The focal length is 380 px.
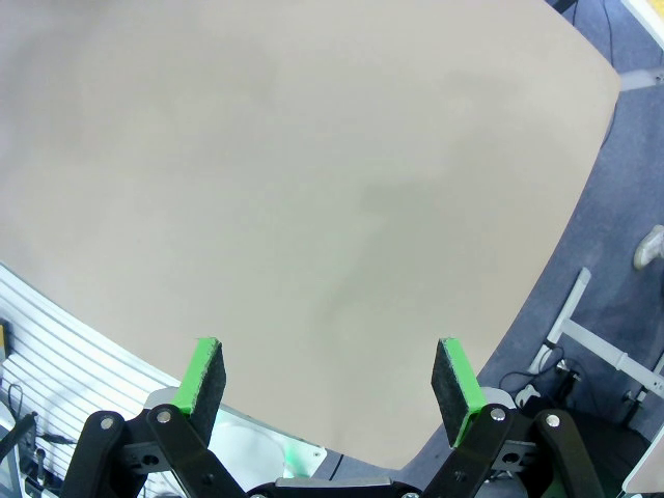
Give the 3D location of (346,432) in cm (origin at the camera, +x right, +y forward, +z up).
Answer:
(1.5, 39.7, -20.0)

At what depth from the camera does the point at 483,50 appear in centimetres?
33.3

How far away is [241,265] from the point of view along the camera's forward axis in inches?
13.96

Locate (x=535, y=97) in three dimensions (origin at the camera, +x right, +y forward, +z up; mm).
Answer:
(223, 345, 175)

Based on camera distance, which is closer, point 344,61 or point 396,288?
point 344,61

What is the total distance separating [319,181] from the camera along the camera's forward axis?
346mm

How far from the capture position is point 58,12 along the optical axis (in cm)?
28.5

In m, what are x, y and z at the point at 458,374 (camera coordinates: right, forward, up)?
(0.039, 0.109, -0.036)

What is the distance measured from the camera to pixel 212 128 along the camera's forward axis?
0.329 meters

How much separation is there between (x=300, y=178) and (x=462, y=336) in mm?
238

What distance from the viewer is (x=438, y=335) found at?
1.259 feet

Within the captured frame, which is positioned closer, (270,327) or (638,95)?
(270,327)

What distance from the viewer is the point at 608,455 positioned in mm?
918

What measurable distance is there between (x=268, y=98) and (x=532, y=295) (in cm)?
121.7

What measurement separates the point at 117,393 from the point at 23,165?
1.233ft

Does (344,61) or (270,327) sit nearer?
(344,61)

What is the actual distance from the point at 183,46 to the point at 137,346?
31.5 centimetres

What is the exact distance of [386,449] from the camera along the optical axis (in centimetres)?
40.6

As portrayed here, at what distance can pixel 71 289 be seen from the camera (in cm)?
34.5

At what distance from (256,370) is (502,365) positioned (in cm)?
117.8

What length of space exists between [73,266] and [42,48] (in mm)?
264
